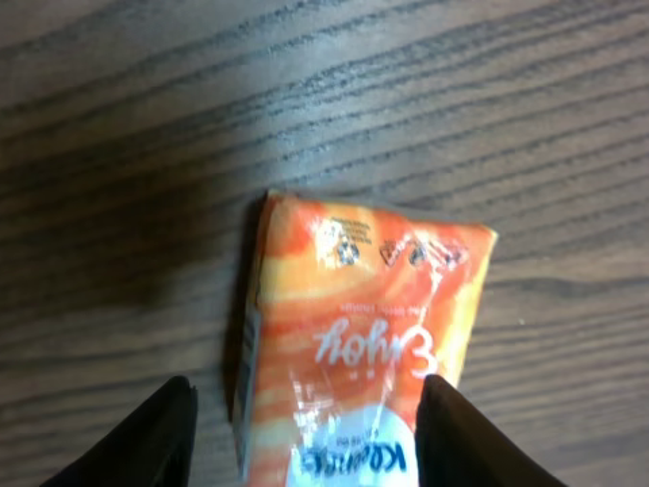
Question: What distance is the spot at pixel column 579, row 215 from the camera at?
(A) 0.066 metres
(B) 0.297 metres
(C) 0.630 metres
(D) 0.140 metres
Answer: D

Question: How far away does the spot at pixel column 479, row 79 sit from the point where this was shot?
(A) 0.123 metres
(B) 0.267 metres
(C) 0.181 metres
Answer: A

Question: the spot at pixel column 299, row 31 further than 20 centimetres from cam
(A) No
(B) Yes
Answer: A

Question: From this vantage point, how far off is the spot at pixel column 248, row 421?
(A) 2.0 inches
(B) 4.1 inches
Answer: B

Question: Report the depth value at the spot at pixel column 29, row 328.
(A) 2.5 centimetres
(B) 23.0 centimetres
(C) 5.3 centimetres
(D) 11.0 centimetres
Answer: D

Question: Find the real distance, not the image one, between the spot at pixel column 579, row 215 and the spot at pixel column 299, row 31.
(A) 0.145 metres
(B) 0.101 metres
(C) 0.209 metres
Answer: B

